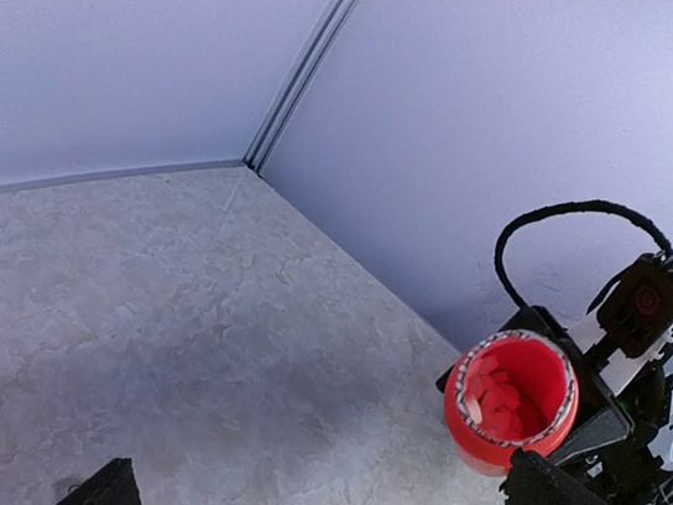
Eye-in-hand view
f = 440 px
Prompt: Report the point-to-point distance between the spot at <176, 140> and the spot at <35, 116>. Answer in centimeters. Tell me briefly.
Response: roughly 24.7 centimetres

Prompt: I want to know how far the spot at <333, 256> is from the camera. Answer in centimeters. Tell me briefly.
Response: Looks like 66.3 centimetres.

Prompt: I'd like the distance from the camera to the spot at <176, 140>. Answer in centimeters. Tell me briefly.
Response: 62.1 centimetres, roughly.

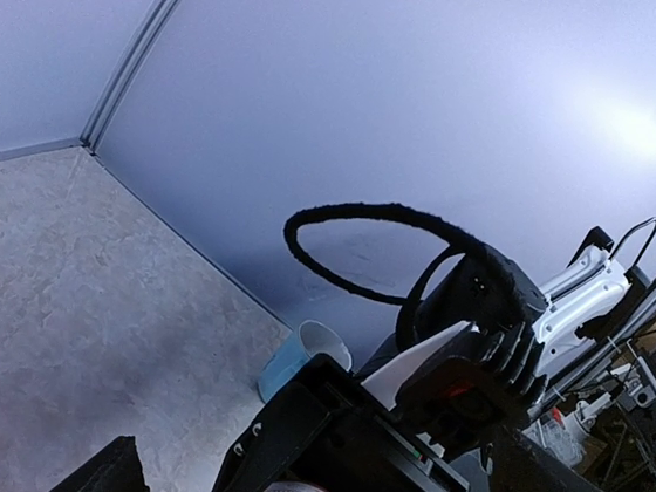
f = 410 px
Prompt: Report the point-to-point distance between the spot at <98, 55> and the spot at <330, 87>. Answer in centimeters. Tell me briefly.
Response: roughly 40.3 centimetres

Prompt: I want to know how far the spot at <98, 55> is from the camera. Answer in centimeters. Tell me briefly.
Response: Looks like 58.1 centimetres.

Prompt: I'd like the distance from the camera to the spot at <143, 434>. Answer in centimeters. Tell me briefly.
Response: 35.7 centimetres, roughly.

